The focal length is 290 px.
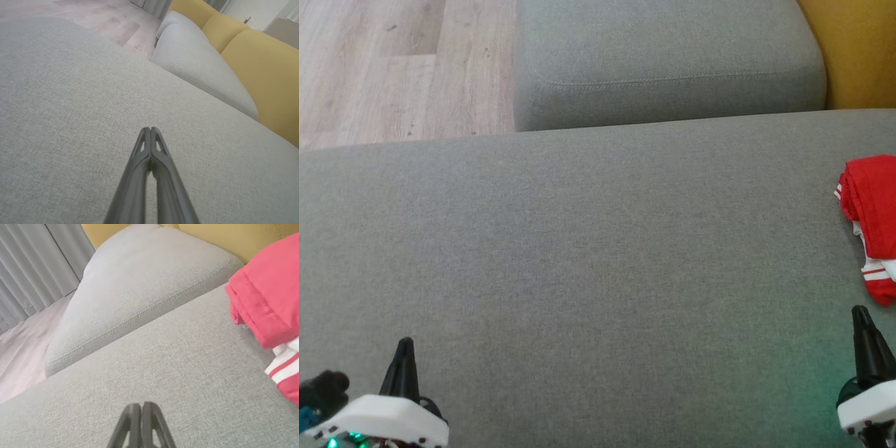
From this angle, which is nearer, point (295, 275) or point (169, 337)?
point (295, 275)

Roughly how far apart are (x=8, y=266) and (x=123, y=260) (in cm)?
319.7

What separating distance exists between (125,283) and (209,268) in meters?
0.252

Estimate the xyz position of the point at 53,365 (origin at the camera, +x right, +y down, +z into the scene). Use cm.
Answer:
(-24.1, 7.2, 70.4)

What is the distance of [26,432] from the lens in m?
0.328

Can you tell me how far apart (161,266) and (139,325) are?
215 mm

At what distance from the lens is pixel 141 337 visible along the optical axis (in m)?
0.420

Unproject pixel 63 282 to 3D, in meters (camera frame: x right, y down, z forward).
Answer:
(-1.152, -0.697, 3.953)

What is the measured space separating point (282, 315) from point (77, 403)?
0.233 metres

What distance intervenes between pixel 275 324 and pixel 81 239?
3881mm

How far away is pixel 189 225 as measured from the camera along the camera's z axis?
124.7cm

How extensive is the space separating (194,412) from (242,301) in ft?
0.324

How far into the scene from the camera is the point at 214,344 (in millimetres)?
300

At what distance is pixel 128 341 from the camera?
43.8 centimetres

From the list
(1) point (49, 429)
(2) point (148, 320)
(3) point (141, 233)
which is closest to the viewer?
(1) point (49, 429)

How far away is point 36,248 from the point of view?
376.8cm

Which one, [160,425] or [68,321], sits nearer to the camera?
[160,425]

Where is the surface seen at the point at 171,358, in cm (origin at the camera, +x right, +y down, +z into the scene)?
(2.4, 2.5, 31.7)

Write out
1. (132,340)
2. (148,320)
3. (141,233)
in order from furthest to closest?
1. (141,233)
2. (148,320)
3. (132,340)

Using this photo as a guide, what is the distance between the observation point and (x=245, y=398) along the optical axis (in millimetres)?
218

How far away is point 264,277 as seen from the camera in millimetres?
257

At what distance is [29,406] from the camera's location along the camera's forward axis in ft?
1.300

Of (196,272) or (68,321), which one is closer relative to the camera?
(196,272)
